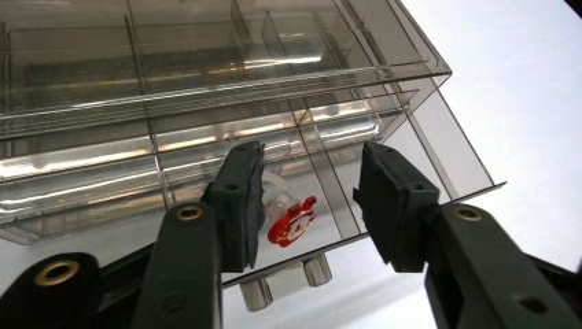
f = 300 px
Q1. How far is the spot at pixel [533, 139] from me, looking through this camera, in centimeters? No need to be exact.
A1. Roughly 31 centimeters

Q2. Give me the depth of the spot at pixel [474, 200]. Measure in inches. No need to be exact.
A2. Roughly 10 inches

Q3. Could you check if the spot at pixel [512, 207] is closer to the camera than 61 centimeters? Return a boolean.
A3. True

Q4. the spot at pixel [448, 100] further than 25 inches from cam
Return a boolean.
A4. False

